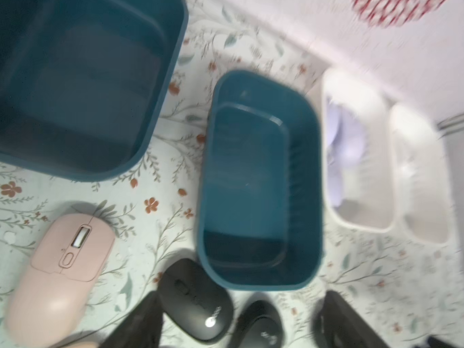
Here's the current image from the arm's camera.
Ignoring sideways offset, the black mice is ahead of the fingertips along the gripper's axis by 10.0cm.
The black mice lies to the gripper's left.
The distance from the fingertips to the empty blue box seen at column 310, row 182 is 25.0cm.
